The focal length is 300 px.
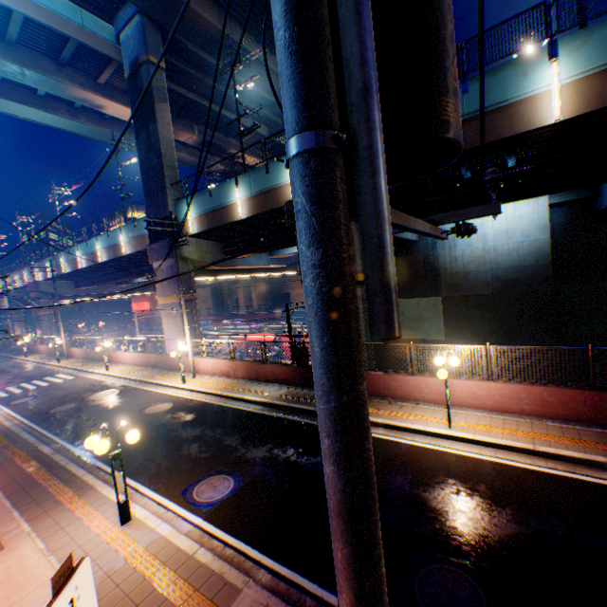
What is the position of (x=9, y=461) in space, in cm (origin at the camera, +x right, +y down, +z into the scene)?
(-1016, 546, 1050)

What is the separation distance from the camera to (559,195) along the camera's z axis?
16922 millimetres

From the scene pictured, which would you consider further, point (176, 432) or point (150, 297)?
point (150, 297)

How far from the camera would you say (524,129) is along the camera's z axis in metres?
10.6

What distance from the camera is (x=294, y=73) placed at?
105cm

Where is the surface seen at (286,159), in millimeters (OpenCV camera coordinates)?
(-63, -546, 1154)

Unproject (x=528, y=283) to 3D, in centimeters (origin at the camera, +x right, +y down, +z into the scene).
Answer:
(1345, -122, 1812)

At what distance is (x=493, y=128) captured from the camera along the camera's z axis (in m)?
11.1

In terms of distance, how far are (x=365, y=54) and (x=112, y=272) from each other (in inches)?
1676

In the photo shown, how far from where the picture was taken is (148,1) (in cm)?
1972

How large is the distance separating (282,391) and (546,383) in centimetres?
1002

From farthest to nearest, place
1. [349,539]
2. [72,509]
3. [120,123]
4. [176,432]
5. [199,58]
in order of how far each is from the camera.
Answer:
[120,123] > [199,58] > [176,432] > [72,509] > [349,539]

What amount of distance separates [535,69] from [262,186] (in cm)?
1256

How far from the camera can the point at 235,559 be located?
5891 mm

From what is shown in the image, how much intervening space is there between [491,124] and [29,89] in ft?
121

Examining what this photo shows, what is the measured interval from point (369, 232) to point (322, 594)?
6431 mm

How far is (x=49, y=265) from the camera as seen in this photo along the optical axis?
38.6 m

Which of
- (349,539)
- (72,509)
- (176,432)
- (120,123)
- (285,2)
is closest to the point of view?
(285,2)

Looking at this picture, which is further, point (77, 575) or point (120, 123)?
point (120, 123)

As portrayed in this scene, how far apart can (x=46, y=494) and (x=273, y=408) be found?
7448 mm

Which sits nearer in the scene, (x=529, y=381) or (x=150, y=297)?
(x=529, y=381)

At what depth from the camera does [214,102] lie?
99.4 feet

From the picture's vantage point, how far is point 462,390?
10562 mm
